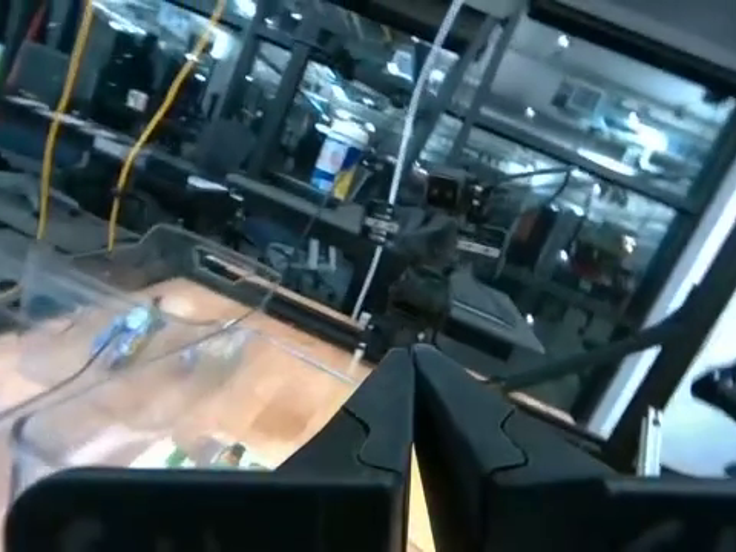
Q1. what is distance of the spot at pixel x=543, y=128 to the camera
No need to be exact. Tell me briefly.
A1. Looking through the camera, the spot at pixel x=543, y=128 is about 3.1 m away.

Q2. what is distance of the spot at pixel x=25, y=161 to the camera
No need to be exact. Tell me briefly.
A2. Looking through the camera, the spot at pixel x=25, y=161 is about 3.3 m away.

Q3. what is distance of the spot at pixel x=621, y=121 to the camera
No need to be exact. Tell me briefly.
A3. Looking through the camera, the spot at pixel x=621, y=121 is about 3.0 m away.

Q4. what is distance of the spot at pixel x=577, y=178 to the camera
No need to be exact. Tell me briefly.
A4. Looking through the camera, the spot at pixel x=577, y=178 is about 3.1 m away.

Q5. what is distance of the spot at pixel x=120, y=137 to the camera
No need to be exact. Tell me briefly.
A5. Looking through the camera, the spot at pixel x=120, y=137 is about 2.1 m away.

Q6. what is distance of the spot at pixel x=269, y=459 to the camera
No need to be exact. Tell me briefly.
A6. Looking through the camera, the spot at pixel x=269, y=459 is about 0.4 m away.

